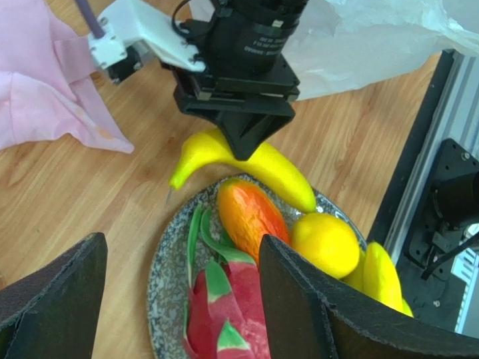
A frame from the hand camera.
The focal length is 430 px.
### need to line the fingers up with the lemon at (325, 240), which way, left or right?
Should be right.

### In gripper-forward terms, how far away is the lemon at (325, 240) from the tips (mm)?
148 mm along the approach axis.

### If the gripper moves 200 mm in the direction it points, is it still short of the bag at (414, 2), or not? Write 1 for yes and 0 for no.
1

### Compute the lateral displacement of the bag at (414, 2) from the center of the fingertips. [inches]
7.1 in to the right, approximately.

